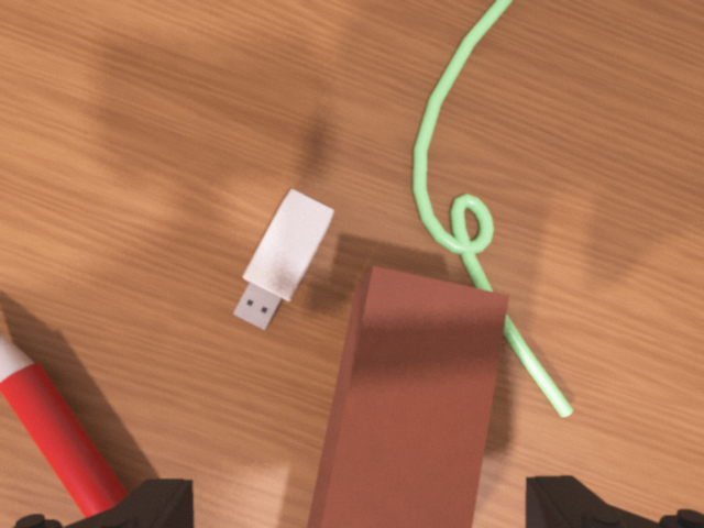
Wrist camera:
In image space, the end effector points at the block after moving up.
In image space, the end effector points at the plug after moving up.
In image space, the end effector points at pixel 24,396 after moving up.
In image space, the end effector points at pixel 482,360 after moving up.
